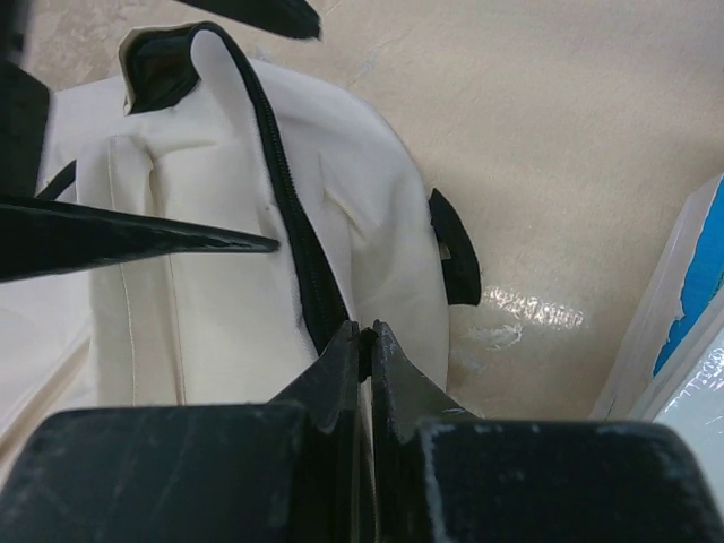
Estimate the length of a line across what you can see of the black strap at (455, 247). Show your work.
Actual span: about 5.9 cm
Edges: (446, 199), (467, 303)
Span in pixels = sqrt((467 - 446)^2 + (303 - 199)^2) = 106 px
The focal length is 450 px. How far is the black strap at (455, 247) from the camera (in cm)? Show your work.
Depth = focal length * actual span / span in pixels = 450 * 5.9 / 106 = 25.0 cm
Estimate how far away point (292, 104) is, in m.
0.242
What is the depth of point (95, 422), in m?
0.033
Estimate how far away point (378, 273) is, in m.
0.223
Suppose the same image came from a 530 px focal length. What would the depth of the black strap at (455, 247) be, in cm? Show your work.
Depth = focal length * actual span / span in pixels = 530 * 5.9 / 106 = 29.5 cm
